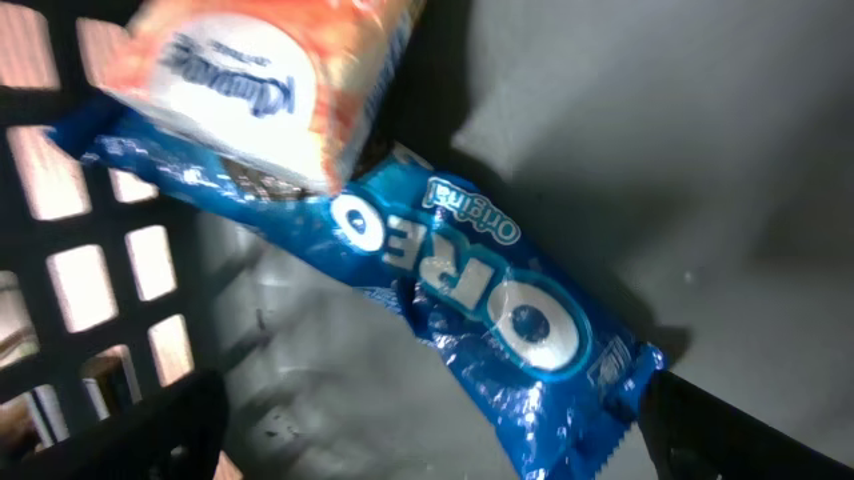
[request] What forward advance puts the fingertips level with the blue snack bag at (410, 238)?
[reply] 41 mm.
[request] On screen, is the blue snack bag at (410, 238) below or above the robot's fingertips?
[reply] Above.
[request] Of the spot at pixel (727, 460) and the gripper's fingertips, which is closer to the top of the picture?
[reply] The gripper's fingertips.
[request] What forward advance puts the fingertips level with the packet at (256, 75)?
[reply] 26 mm.
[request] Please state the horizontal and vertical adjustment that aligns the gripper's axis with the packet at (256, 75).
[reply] Left: 35 mm, then up: 64 mm.
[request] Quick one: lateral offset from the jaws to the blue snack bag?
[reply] Left: 5 mm.
